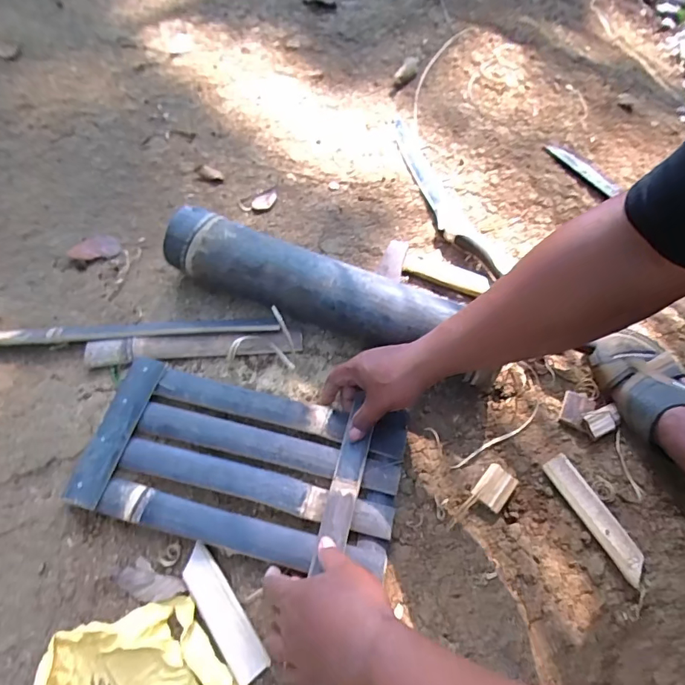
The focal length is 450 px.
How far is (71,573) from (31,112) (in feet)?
2.927

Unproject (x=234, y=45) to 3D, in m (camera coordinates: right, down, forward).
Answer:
(-0.261, -0.719, 1.097)

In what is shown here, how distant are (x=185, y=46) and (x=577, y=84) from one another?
0.935m

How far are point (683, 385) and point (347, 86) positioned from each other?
886 mm

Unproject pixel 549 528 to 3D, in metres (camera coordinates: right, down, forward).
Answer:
(0.238, 0.213, 0.520)

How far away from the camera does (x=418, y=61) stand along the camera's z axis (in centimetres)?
106.5

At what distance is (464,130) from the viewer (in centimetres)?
93.2

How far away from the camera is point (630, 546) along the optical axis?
50.7 centimetres

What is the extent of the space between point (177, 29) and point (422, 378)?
1.157m

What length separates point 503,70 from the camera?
3.452 feet

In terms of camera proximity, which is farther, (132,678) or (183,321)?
(183,321)

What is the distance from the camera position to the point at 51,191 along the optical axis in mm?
766

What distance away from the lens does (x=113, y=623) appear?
43.2 centimetres

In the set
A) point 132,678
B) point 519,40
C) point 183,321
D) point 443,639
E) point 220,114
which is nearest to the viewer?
point 132,678

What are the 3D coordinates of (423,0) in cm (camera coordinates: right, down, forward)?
(22.1, -93.4, 124.2)

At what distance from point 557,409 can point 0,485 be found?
2.212 ft

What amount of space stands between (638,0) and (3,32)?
183.9 cm

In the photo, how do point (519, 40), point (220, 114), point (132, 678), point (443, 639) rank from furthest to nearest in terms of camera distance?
point (519, 40) → point (220, 114) → point (443, 639) → point (132, 678)

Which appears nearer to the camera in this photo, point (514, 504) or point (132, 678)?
point (132, 678)

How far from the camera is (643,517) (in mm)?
533

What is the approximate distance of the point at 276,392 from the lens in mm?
587

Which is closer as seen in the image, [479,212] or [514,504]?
[514,504]

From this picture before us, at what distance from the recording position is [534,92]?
3.333 ft
